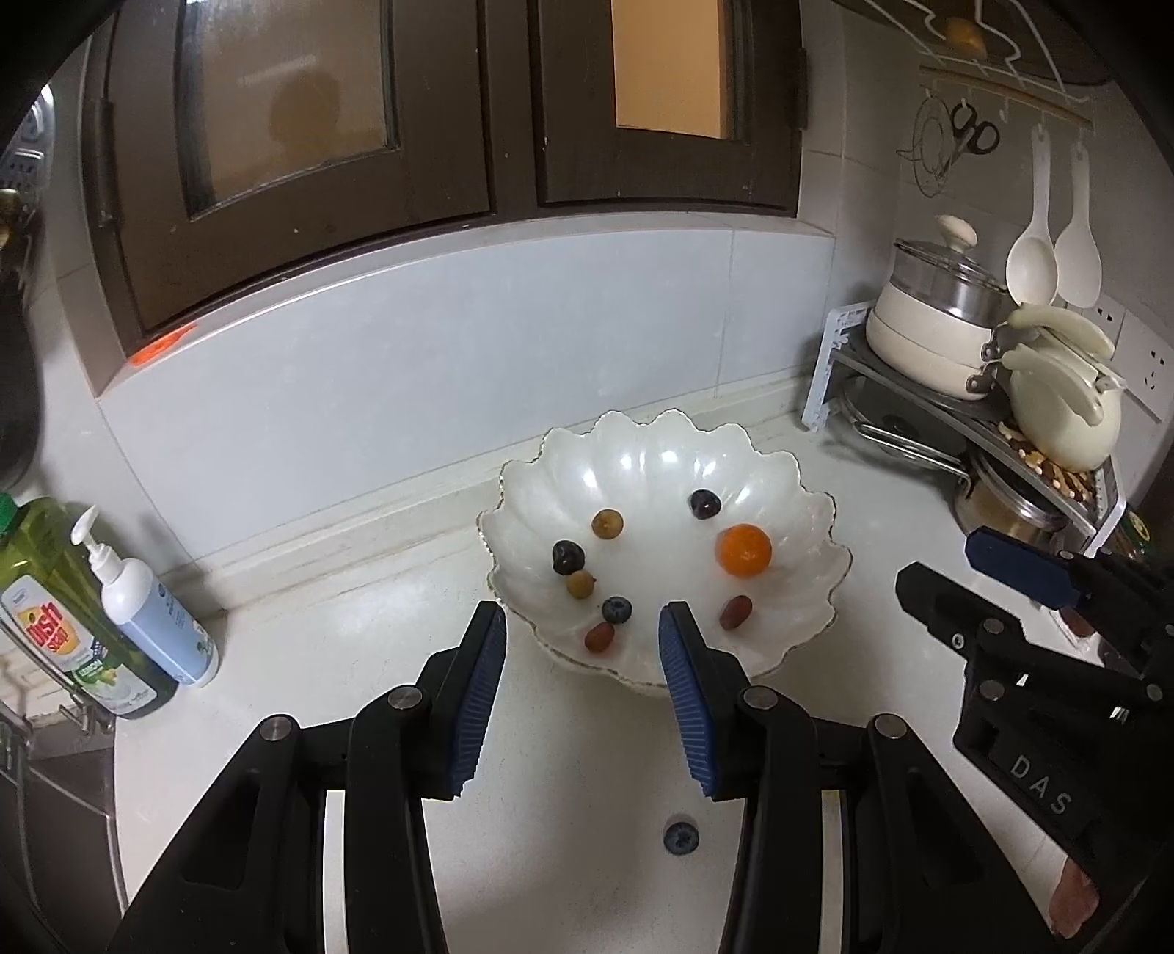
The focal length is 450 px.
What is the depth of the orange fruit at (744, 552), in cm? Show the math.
Real size: about 4.4 cm
Opposite edges: (744, 523), (744, 577)
Apparent size = 577 - 523 = 54 px
Depth = focal length * real size / apparent size = 450 * 4.4 / 54 = 36.7 cm
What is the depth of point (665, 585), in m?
0.364
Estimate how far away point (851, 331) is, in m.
0.446
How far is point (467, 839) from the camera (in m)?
0.221
